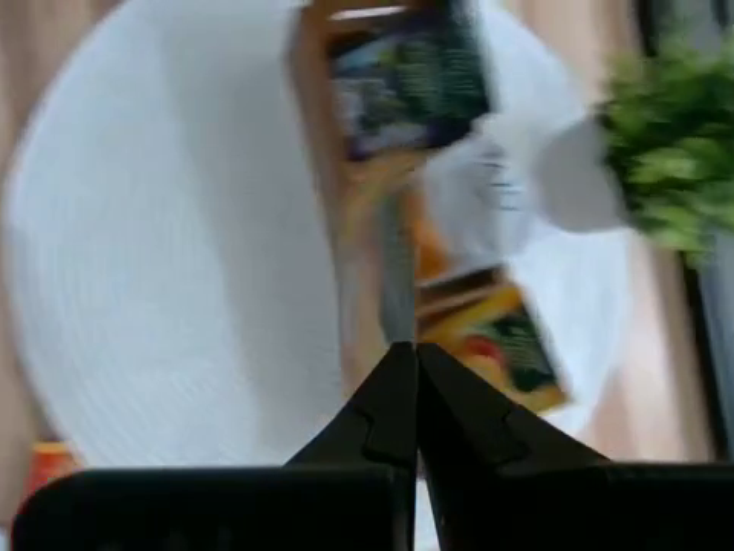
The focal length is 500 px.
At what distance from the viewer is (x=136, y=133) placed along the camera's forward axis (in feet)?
0.866

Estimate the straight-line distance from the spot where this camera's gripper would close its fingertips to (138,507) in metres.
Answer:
0.079

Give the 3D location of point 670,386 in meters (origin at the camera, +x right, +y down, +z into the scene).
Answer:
(0.222, 0.081, 0.356)

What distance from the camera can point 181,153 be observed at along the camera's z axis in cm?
27.0

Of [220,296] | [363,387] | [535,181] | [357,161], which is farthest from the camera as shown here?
[535,181]

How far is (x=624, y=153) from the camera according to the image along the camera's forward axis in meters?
0.245

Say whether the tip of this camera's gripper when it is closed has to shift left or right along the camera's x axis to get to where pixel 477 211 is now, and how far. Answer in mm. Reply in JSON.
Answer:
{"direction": "right", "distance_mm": 45}

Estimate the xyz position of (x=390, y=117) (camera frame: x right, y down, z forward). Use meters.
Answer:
(0.012, -0.082, 0.256)

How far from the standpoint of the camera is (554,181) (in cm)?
31.6

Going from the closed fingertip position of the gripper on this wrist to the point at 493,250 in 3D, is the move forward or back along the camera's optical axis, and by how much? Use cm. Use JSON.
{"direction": "forward", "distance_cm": 15.1}

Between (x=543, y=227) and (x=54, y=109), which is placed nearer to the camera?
(x=54, y=109)

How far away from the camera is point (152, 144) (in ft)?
0.872

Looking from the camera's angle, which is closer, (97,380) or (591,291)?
(97,380)

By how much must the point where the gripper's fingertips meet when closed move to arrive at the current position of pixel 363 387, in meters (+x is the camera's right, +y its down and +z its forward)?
(-0.013, 0.000, -0.028)

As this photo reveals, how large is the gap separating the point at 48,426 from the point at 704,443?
431 mm

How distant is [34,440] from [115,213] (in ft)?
0.393

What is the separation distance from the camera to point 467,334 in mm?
264

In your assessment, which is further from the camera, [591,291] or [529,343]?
[591,291]

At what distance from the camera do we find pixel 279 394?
27.9 centimetres

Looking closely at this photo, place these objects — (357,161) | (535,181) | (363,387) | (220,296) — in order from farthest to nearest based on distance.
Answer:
(535,181) → (220,296) → (357,161) → (363,387)

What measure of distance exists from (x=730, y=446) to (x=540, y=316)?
0.597 feet

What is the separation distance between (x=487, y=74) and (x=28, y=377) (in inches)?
10.72

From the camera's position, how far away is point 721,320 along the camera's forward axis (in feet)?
1.161

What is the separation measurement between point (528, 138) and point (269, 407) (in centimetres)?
23.8

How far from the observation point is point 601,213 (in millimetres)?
279

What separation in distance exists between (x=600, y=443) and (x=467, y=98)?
9.83 inches

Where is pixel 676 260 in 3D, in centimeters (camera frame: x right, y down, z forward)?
(22.9, -1.1, 36.1)
